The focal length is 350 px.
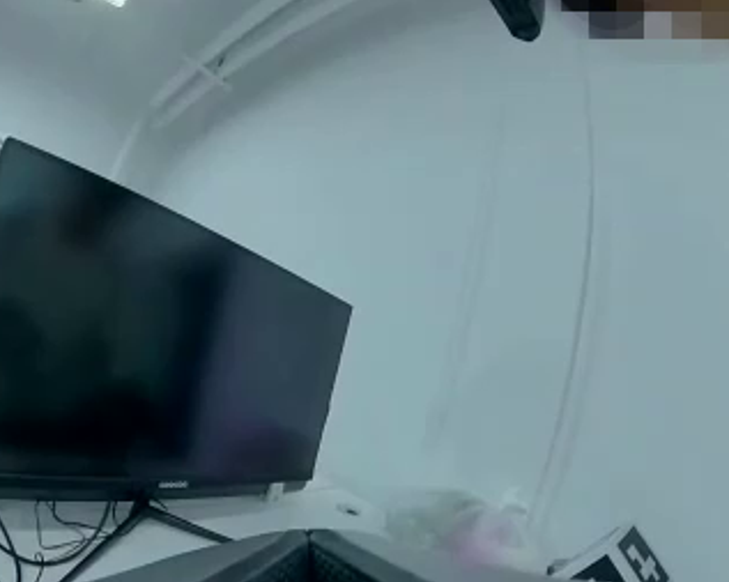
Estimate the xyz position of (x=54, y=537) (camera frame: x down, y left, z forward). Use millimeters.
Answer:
(310, 407, 271)

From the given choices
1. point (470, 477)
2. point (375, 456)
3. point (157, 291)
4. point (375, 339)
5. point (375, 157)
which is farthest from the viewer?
point (375, 157)

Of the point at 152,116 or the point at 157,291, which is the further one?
the point at 152,116

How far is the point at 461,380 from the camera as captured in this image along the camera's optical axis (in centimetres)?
91.8

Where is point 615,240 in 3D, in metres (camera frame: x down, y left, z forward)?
(-0.150, -0.643, 0.832)

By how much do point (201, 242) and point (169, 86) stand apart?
2.834 m

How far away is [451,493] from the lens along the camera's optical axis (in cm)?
63.0

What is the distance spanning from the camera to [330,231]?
4.689 feet

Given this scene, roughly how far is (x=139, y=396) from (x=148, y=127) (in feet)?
10.977

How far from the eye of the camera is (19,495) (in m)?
0.285

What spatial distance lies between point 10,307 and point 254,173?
190.3 cm

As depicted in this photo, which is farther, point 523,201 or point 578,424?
point 523,201

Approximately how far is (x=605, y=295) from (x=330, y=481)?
0.912 m

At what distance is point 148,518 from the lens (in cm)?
41.3

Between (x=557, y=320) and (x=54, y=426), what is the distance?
3.310 feet

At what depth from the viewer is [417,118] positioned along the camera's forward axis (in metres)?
1.387

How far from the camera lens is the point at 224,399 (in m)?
0.459

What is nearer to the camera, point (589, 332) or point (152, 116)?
point (589, 332)

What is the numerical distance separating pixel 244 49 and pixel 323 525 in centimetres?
261.7

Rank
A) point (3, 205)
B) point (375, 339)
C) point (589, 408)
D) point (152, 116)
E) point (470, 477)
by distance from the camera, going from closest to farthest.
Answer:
point (3, 205) → point (589, 408) → point (470, 477) → point (375, 339) → point (152, 116)

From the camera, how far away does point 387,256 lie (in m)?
1.219

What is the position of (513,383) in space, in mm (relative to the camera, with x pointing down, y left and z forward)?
(221, -385, 842)

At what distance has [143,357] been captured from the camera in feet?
1.196
